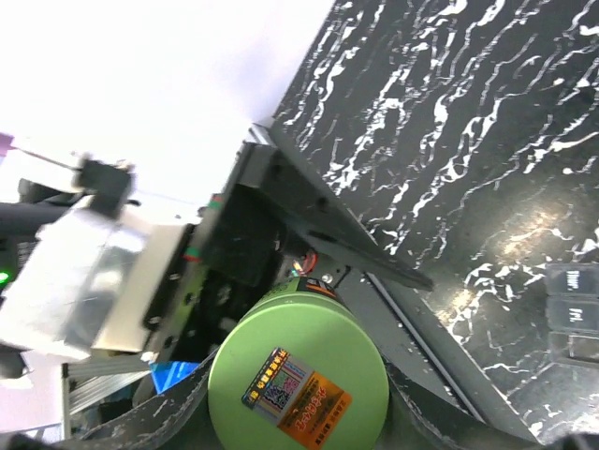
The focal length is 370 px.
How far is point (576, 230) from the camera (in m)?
0.32
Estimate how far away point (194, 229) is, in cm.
17.4
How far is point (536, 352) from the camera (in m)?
0.34
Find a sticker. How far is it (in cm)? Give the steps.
Position in the image: (290, 394)
Endpoints: (258, 373), (335, 426)
Apparent size = sqrt((335 - 258)^2 + (426 - 373)^2) = 93 px
True size: about 2.4 cm
Depth = focal length * true size / apparent size = 370 * 2.4 / 93 = 9.5 cm
